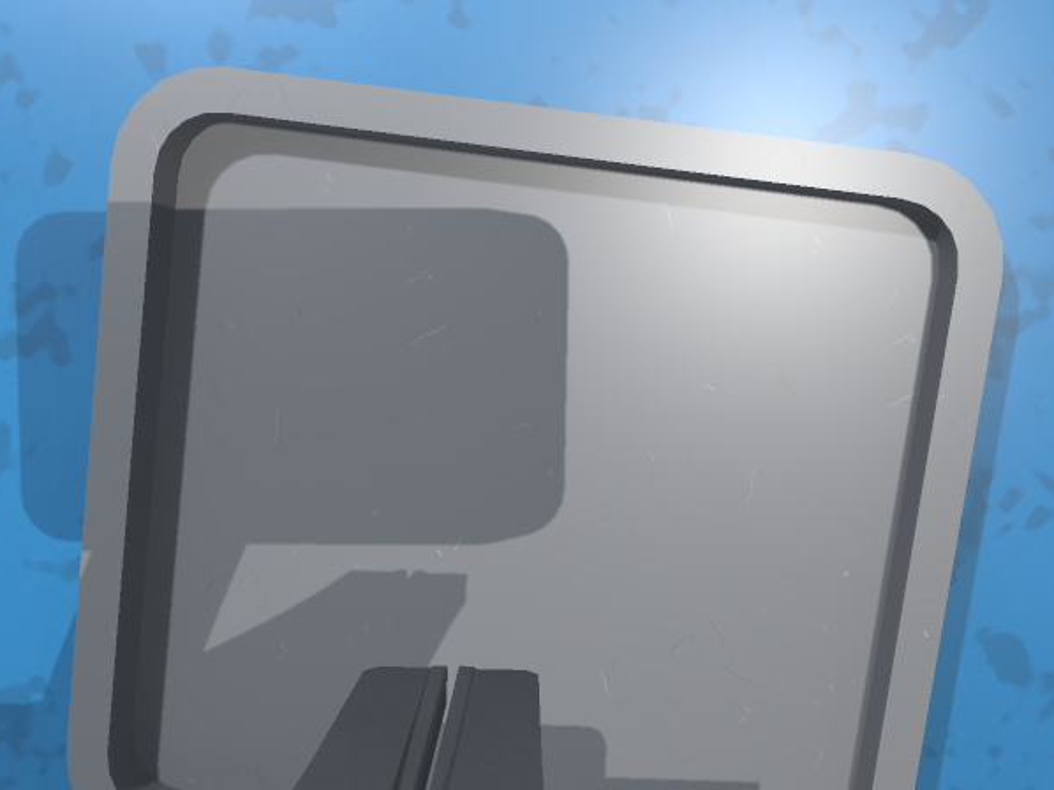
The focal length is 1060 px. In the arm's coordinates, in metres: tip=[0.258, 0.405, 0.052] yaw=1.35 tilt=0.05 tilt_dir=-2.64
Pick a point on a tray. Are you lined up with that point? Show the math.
Tray: at (520, 434)
Going straight down, the gripper lands at: (512, 512)
Error right in the picture ≈ 0.001 m
Error up in the picture ≈ 0.013 m
Picture right, in the arm's axes = (cos(yaw), sin(yaw)) = (cos(1.35), sin(1.35)) = (0.219, 0.976)
Picture up, in the arm's axes = (-sin(yaw), cos(yaw)) = (-0.976, 0.219)
Move = error right · picture right + error up · picture up = 0.001 · (0.219, 0.976) + 0.013 · (-0.976, 0.219) = (-0.012, 0.004) m
Goal = tip + move = (0.258, 0.405) + (-0.012, 0.004) = (0.246, 0.409) m
Distance to move = √((-0.012)² + 0.004²) = 0.013 m
Lined up (within 0.02 m)? 0.013 < 0.02, so yes
